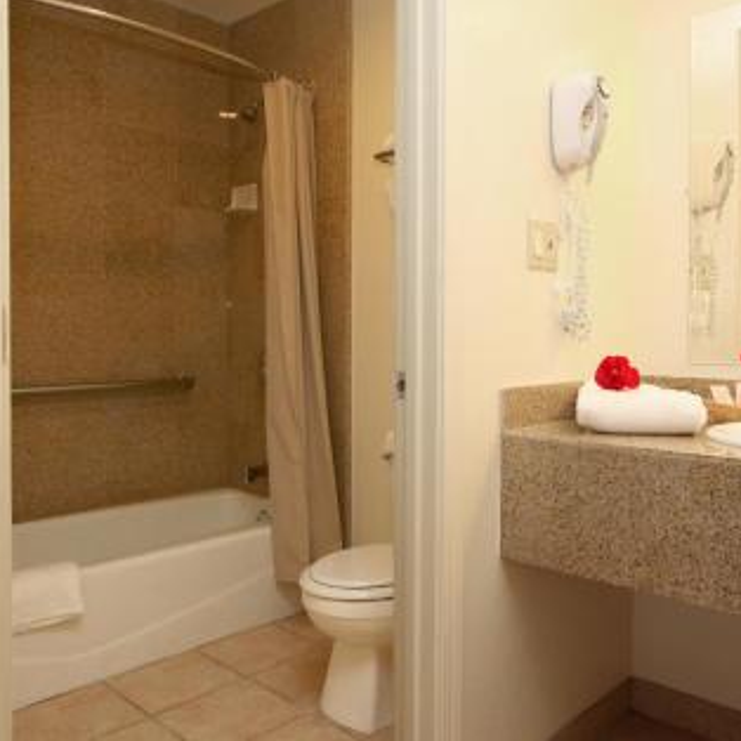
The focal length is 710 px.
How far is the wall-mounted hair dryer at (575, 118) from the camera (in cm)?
164.9
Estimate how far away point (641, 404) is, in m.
1.548
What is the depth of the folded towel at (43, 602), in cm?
205.3
